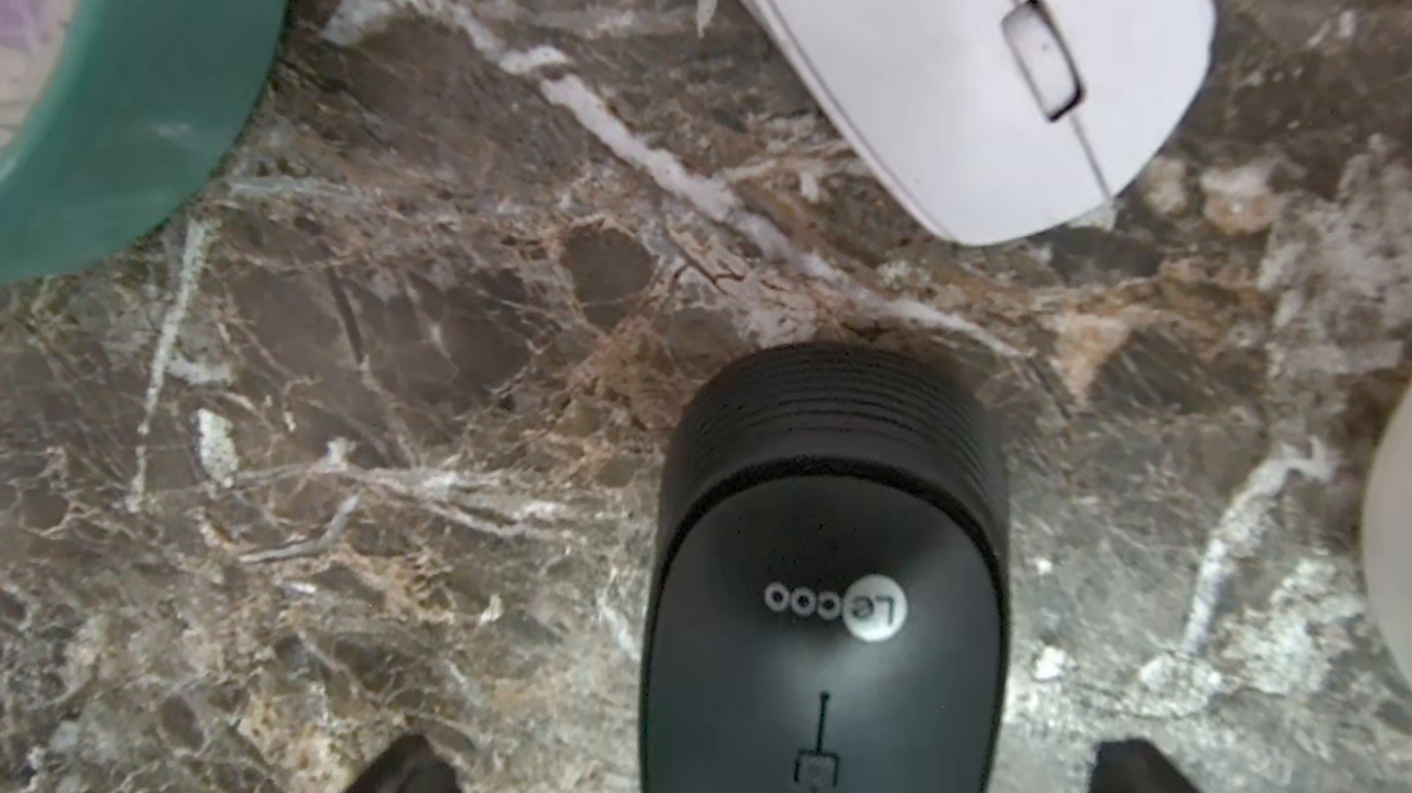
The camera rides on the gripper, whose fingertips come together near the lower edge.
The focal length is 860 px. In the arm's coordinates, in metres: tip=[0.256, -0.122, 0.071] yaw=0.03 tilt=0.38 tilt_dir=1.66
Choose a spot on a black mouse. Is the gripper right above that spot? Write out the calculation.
Black mouse: pixel (827, 626)
Going straight down, the gripper lands at: (775, 646)
Gap right in the image ≈ 0.008 m
Gap up in the image ≈ 0.004 m
Image right, in the arm's axes = (cos(yaw), sin(yaw)) = (cos(0.03), sin(0.03)) = (1.000, 0.030)
Image up, in the arm's axes = (-sin(yaw), cos(yaw)) = (-0.030, 1.000)
Move = gap right × image right + gap up × image up = 0.008 × (1.000, 0.030) + 0.004 × (-0.030, 1.000) = (0.008, 0.004) m
New position = tip + move = (0.256, -0.122) + (0.008, 0.004) = (0.264, -0.118) m
Distance to move = √(0.008² + 0.004²) = 0.009 m
Lined up (within 0.02 m)? 0.009 < 0.02, so yes
